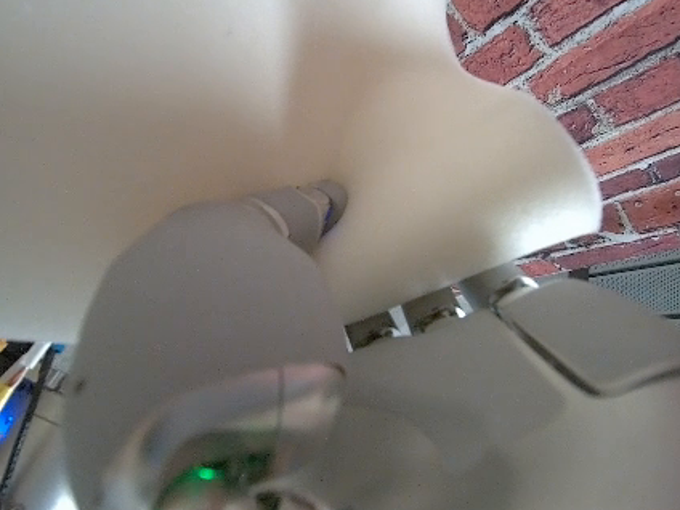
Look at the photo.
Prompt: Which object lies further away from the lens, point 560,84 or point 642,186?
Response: point 642,186

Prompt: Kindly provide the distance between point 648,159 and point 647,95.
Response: 0.105 m

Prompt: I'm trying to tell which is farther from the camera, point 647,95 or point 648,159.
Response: point 648,159

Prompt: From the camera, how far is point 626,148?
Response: 0.491 m

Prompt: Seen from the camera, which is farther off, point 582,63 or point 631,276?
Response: point 631,276

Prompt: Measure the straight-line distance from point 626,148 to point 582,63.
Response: 0.143 m

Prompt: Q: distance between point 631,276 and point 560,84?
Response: 1.139 m

